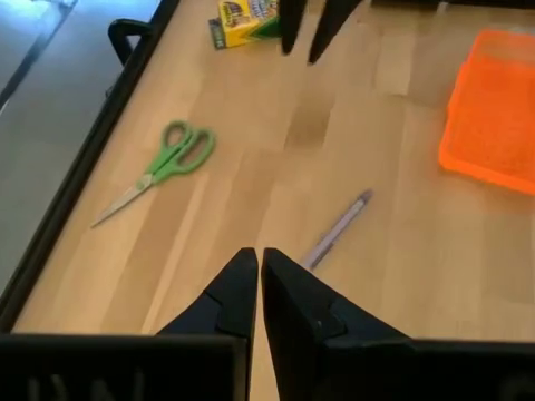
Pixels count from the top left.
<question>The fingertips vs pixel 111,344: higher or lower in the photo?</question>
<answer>Higher.</answer>
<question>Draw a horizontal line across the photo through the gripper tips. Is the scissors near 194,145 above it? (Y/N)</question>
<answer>Y.</answer>
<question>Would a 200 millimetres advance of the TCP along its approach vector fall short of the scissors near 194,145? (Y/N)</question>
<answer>Y.</answer>
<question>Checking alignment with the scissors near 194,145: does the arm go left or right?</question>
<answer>Left.</answer>
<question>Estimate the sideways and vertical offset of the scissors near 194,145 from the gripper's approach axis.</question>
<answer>55 millimetres left, 36 millimetres down.</answer>
